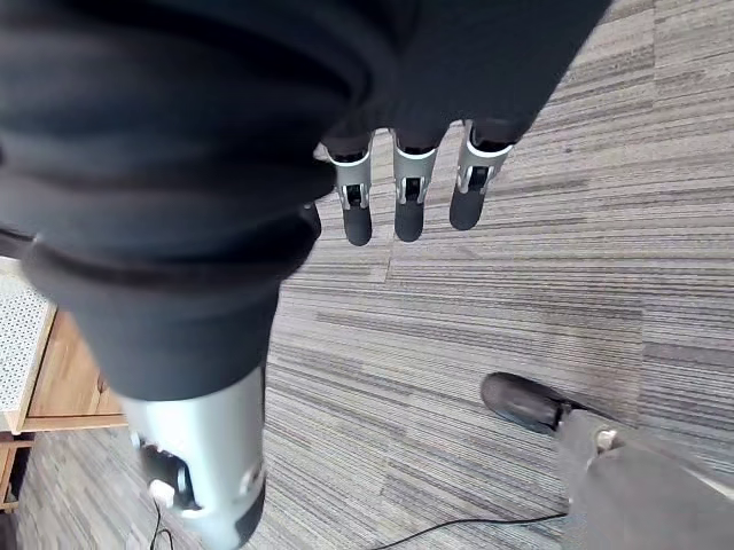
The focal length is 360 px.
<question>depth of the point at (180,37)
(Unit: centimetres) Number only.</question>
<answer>4.2</answer>
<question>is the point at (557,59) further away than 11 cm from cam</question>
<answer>Nope.</answer>
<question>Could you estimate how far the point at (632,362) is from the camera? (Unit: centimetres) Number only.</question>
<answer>48.8</answer>
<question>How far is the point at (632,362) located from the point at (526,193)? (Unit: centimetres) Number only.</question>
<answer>30.4</answer>
